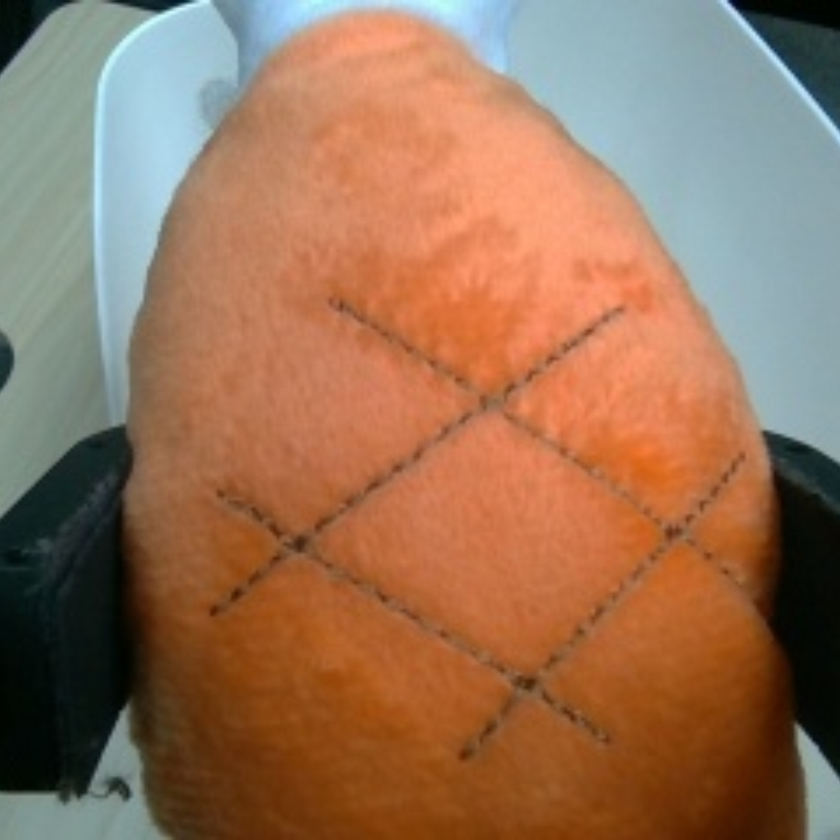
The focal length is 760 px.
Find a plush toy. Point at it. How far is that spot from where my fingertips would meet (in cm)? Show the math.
Where the fingertips would meet: at (432, 470), depth: about 11.4 cm
Plush toy: at (449, 474), depth: about 6.7 cm
Ahead = object depth - fingertip depth = 6.7 - 11.4 = -4.7 cm
Right of the fingertips: about -0.2 cm
Down from the fingertips: about -0.3 cm
Distance = sqrt(ahead^2 + right^2 + down^2) = sqrt((-4.7)^2 + (-0.2)^2 + (-0.3)^2) = 4.7 cm
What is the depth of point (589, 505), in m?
0.069
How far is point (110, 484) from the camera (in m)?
0.077
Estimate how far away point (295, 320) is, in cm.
7.1
